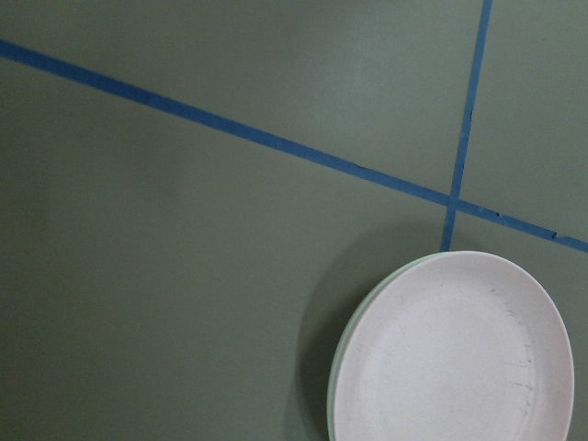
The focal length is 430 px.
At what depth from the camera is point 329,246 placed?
13.11 inches

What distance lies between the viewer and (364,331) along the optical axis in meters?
0.311

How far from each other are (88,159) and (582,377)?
0.480 meters

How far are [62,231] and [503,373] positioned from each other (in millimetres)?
360

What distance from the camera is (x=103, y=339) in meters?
0.279

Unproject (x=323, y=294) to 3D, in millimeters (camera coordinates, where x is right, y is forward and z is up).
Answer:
(23, 330, -55)

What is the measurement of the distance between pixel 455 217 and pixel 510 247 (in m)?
0.068

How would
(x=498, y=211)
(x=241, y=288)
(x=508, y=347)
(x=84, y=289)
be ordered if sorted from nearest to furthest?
(x=84, y=289) → (x=241, y=288) → (x=508, y=347) → (x=498, y=211)

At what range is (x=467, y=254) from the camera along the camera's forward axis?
12.89 inches

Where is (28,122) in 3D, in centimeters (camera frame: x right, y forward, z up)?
(-16.8, 26.9, 6.3)

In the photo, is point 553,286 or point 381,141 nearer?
point 381,141

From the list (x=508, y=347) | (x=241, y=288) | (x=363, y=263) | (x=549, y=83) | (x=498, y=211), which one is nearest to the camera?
(x=241, y=288)

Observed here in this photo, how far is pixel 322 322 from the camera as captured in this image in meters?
0.329

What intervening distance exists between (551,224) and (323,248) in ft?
0.787

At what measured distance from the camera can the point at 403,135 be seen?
359mm

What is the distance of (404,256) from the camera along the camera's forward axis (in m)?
0.355

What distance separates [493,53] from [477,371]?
11.20 inches

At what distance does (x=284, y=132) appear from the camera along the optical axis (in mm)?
324

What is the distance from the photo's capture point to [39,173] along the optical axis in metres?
0.271

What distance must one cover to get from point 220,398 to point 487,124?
1.063ft

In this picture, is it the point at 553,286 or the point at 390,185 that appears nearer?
the point at 390,185

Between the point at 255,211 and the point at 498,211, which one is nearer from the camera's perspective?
the point at 255,211

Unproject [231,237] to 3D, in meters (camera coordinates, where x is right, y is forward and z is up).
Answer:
(-0.046, 0.310, -0.011)
